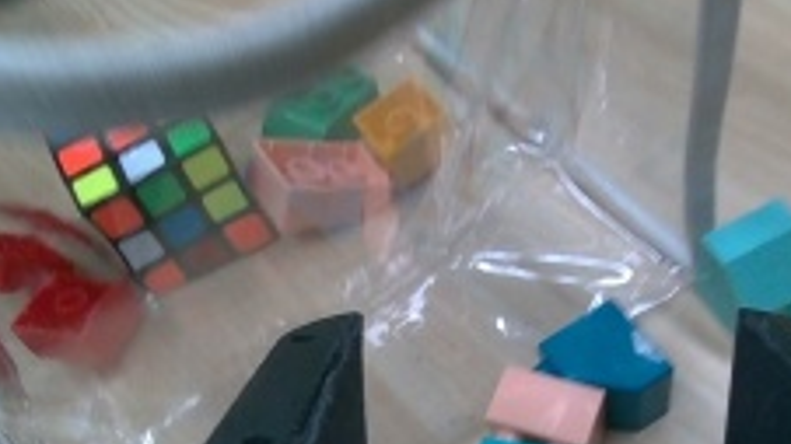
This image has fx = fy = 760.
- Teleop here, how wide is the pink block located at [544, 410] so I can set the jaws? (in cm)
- about 2.0 centimetres
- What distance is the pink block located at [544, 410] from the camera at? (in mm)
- about 224 millimetres
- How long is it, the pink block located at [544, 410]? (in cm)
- about 3.3 centimetres
